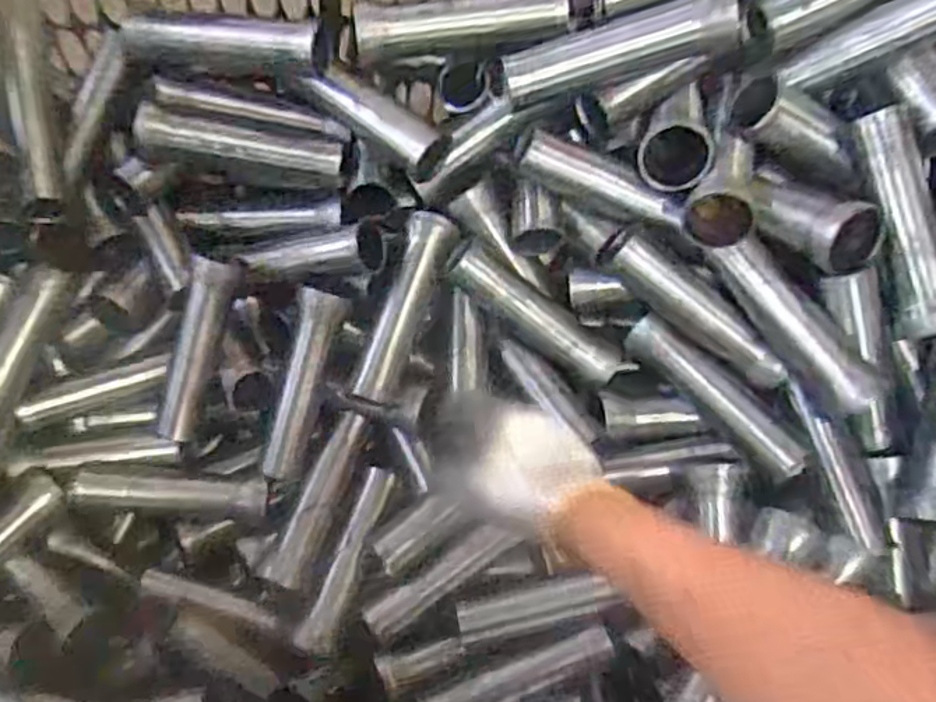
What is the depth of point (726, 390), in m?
0.763
